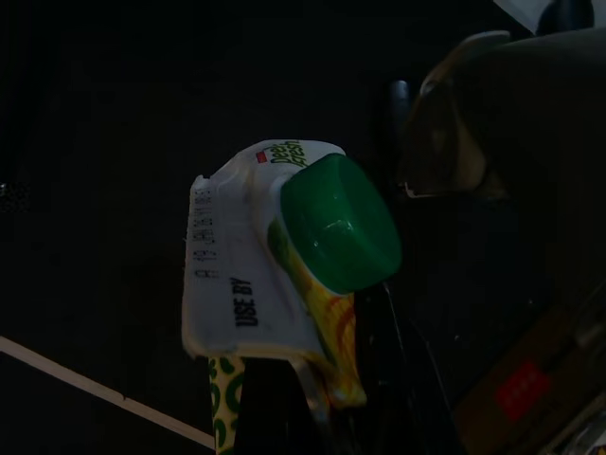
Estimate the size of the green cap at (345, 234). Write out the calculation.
Physical size ≈ 2.5 cm
Edges: (306, 168), (375, 284)
Size in pixels = √((375 − 306)² + (284 − 168)²) = 135 px
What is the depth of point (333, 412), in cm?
6.4
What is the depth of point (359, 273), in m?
0.068
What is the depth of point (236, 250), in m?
0.068
